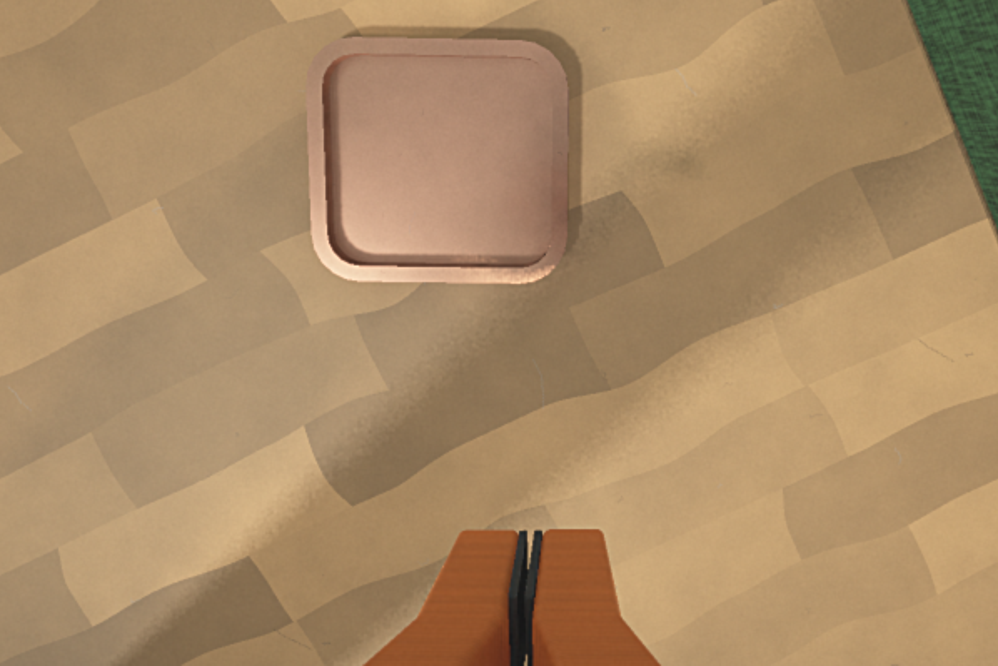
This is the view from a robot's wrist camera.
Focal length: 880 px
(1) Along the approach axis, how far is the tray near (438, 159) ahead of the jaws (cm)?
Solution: 25
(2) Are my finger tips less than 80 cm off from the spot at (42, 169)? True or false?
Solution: true
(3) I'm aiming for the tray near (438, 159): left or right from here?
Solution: left
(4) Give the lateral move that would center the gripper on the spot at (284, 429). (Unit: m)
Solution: left 0.13
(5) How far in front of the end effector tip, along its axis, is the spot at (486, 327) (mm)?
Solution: 255
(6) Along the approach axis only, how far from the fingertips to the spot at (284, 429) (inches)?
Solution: 10
